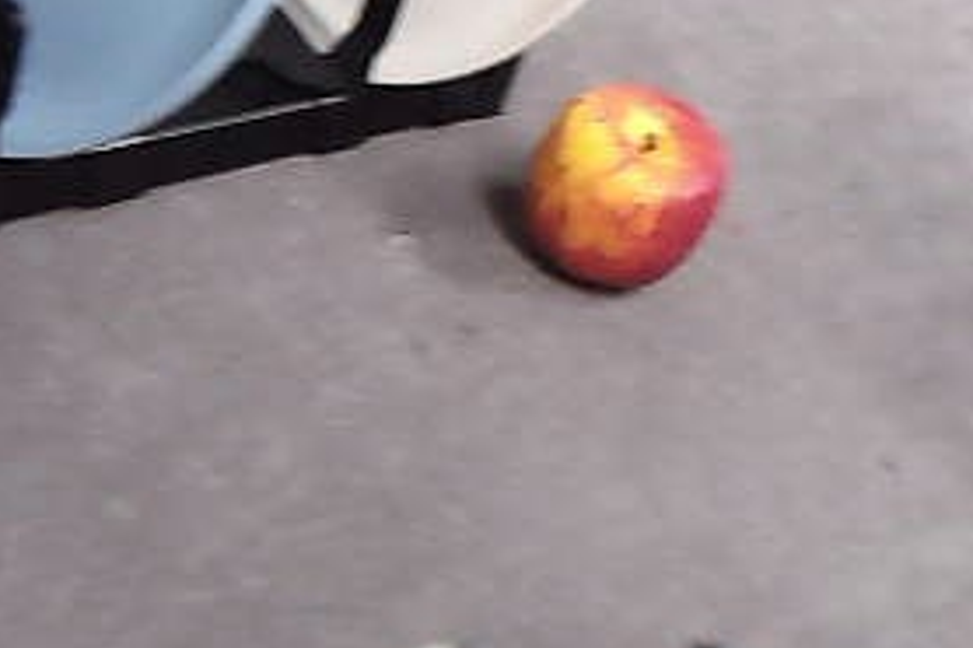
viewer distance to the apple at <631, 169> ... 22.1 inches.
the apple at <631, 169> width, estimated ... 2.7 inches.
